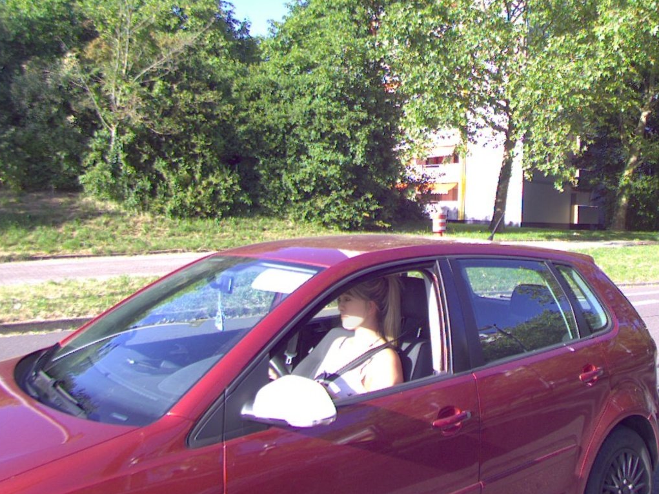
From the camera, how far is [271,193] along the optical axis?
22.0 meters

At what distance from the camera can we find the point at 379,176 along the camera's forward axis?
23.5 metres

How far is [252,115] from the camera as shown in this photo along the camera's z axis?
72.7 ft

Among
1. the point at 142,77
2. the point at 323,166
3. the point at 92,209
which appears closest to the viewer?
the point at 92,209

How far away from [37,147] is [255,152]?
6.60m

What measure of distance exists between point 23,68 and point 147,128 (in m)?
5.04

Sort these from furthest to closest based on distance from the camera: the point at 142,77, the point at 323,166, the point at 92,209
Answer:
the point at 323,166
the point at 142,77
the point at 92,209

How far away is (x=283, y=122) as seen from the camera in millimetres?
22247

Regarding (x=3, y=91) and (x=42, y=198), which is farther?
(x=3, y=91)

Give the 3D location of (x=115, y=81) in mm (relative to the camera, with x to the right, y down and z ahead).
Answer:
(-6576, -4944, 20320)

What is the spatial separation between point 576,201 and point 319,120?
32.2 meters

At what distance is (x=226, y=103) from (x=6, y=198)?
24.1 ft

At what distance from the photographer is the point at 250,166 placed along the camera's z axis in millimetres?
22758

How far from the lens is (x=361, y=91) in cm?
2324

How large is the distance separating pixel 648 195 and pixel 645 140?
3.63m

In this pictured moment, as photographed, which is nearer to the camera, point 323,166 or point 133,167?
point 133,167

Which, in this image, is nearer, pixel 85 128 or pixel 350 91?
pixel 85 128

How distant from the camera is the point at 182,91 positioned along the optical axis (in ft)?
67.0

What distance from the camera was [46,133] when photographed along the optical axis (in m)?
20.0

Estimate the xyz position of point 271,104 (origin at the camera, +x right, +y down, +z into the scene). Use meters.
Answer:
(-2.02, -4.84, 22.62)

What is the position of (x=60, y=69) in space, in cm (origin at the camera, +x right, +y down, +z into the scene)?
(-844, -542, 2091)

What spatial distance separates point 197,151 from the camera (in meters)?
21.5

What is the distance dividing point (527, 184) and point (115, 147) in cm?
3168
